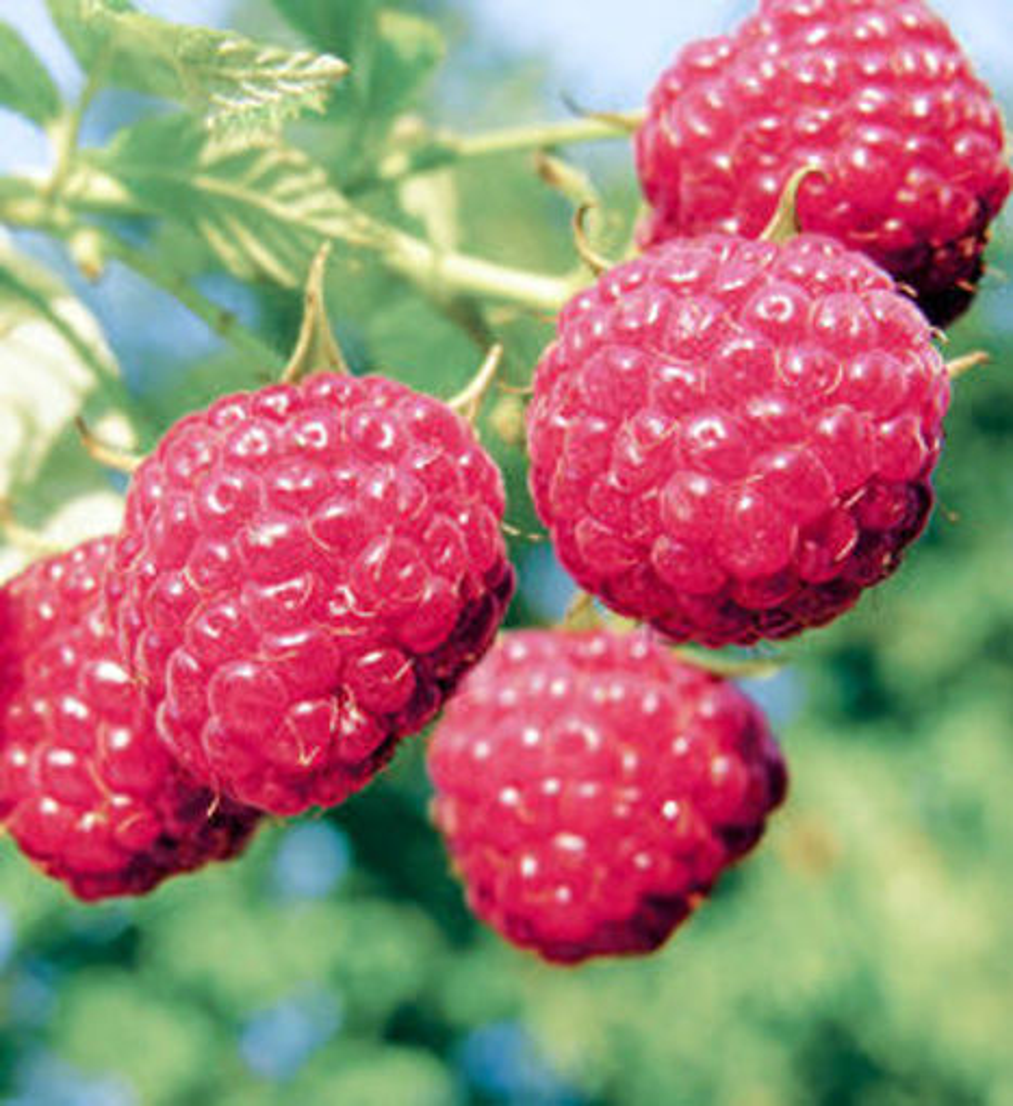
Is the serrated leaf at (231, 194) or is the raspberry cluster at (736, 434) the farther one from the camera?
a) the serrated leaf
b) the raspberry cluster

a) the serrated leaf

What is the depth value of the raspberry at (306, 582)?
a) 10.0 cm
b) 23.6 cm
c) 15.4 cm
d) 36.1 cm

a) 10.0 cm

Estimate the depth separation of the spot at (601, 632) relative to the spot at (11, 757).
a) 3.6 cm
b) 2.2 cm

b) 2.2 cm

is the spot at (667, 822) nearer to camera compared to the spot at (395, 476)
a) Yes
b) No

b) No

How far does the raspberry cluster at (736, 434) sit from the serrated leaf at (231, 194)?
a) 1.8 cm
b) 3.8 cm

b) 3.8 cm

